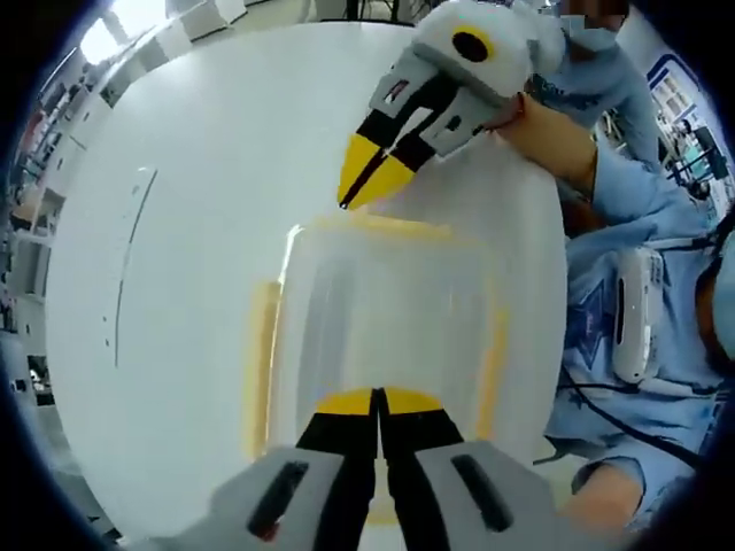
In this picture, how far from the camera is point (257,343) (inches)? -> 8 inches
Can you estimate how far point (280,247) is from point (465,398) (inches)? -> 9 inches
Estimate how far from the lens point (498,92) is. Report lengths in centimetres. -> 10 centimetres
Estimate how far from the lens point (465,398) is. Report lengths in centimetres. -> 20 centimetres
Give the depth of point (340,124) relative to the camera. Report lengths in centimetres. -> 24 centimetres
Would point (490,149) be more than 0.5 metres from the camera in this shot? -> No
